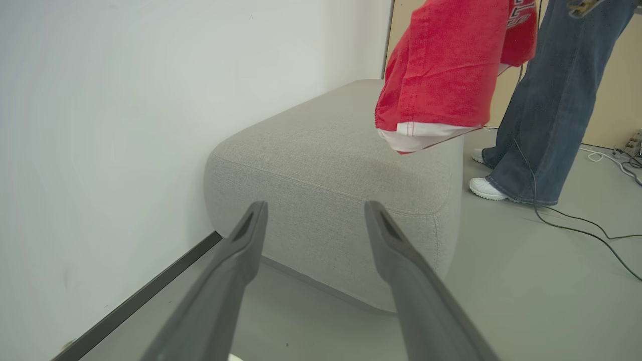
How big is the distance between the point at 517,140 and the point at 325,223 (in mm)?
858

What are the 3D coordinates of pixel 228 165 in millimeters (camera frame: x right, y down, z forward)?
(-199, -16, 533)

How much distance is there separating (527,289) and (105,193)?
1.025m

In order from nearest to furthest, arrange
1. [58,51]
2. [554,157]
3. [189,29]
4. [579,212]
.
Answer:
[58,51] < [189,29] < [554,157] < [579,212]

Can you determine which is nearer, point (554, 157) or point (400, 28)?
point (554, 157)

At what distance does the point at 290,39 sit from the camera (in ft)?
2.583

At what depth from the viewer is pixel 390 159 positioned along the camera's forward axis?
0.473m

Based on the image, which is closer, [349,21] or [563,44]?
[563,44]

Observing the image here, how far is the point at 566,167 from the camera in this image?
2.538 ft

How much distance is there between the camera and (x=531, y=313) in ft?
1.917

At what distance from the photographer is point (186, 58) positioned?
51.7cm

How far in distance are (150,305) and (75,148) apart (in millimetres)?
404

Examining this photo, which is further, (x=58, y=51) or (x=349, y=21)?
(x=349, y=21)

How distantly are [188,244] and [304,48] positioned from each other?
73.7 centimetres

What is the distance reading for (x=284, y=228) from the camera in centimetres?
49.4

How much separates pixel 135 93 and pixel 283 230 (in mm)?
384

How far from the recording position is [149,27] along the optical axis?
43.9cm

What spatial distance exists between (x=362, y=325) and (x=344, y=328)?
0.042 m

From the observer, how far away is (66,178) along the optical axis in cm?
39.3

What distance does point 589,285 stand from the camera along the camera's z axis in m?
0.643

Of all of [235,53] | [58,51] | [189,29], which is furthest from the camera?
[235,53]

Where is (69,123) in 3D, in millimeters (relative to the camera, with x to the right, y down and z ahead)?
(-403, -80, 377)

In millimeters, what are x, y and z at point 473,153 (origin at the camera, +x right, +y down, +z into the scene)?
(792, -102, 1259)
